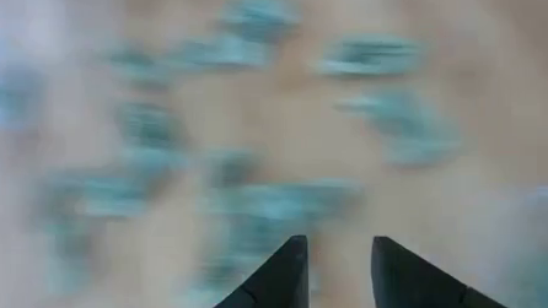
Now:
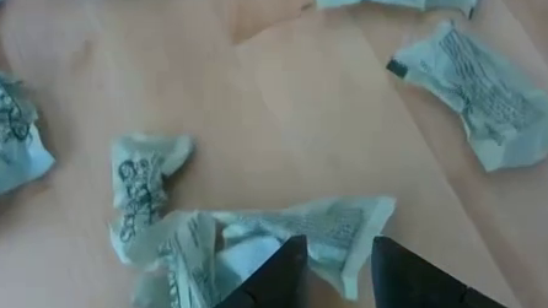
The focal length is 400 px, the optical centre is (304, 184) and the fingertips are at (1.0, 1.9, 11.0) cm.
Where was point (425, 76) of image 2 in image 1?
[371, 112]
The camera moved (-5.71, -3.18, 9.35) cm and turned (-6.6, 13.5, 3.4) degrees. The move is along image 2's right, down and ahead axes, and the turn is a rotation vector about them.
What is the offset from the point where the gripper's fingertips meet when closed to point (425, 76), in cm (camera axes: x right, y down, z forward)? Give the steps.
Same point in image 1: (371, 112)
Lens distortion: small
With the camera's turn undone = (371, 112) rotated by (6.6, -13.5, -3.4) degrees = (271, 63)
Parallax in x = 271 - 425 = -154 px
Pixels from centre = 271 - 304 = -33 px
Depth = (focal length × move right - pixels from centre × move ahead) / parallax = (400 × (-5.71) - (-33) × 9.35) / (-154) = (-2284 - (-308.55)) / (-154) = -1975.45 / (-154) = 12.8 cm
Right of the camera = (x - centre x) × depth / focal length = (425 - 304) × 12.8 / 400 = 3.9 cm
Down from the camera = (y - centre y) × depth / focal length = (76 - 184) × 12.8 / 400 = -3.5 cm
Offset = (right, down, depth) - fingertips = (3.9, -3.5, 12.8) - (1.0, 1.9, 11.0) = (2.9, -5.4, 1.8) cm
If I closed now, would that point be between the fingertips? no
